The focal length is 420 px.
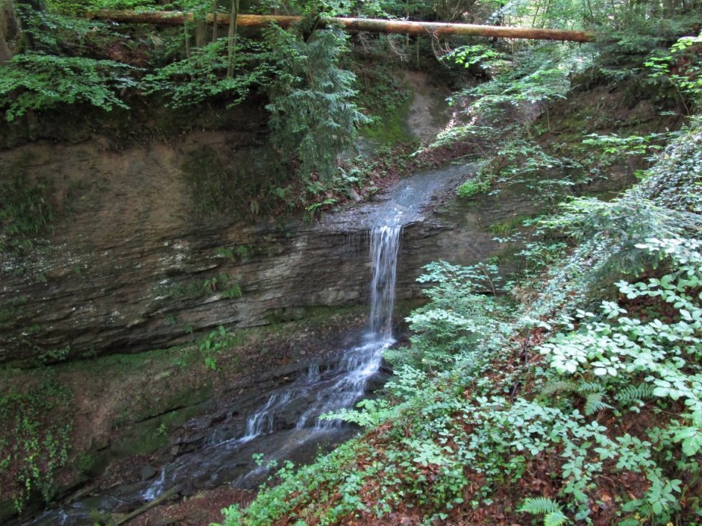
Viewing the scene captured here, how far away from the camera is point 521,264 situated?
835cm

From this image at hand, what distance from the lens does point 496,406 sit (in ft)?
10.9

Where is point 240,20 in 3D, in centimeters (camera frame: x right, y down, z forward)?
(-218, -479, 833)

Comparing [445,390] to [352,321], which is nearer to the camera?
[445,390]

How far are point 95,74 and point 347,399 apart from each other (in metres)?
7.13

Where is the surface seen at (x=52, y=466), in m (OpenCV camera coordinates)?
(-4.98, 3.40, 7.05)

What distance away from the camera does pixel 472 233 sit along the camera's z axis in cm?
908

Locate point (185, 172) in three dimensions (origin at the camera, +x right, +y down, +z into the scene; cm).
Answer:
(-340, -186, 865)

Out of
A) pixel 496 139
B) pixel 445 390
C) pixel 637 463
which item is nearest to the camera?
pixel 637 463

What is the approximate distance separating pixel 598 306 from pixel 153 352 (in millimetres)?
7993

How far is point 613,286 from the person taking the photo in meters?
3.61

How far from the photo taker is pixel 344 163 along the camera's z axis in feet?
35.0

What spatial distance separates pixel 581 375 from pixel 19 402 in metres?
8.69

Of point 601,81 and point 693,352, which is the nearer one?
point 693,352

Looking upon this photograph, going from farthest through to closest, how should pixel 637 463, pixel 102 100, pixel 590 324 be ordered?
pixel 102 100 > pixel 590 324 > pixel 637 463

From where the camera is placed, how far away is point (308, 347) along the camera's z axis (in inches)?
353

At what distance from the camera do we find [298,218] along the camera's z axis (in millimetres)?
9143

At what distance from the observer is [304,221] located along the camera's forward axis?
9125 mm

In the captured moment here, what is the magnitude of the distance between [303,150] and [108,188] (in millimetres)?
3777

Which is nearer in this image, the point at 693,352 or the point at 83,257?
the point at 693,352

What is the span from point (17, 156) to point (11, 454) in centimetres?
506

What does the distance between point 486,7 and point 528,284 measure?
10880mm

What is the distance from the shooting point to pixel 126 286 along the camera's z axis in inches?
318
